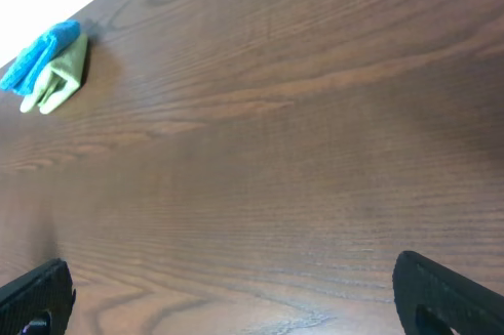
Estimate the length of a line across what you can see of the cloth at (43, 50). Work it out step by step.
Actual span ≈ 16.4 cm
Edge pixels: (11, 89), (69, 20)
Span in the image = sqrt((69 - 11)^2 + (89 - 20)^2) = 90 px
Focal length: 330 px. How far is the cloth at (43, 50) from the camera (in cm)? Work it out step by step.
Distance from the camera = focal length * actual span / span in the image = 330 * 16.4 / 90 = 60.1 cm
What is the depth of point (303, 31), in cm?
32.4
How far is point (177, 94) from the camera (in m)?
0.414
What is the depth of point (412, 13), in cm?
26.3
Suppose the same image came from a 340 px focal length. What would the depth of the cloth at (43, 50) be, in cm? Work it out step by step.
Distance from the camera = focal length * actual span / span in the image = 340 * 16.4 / 90 = 62.0 cm
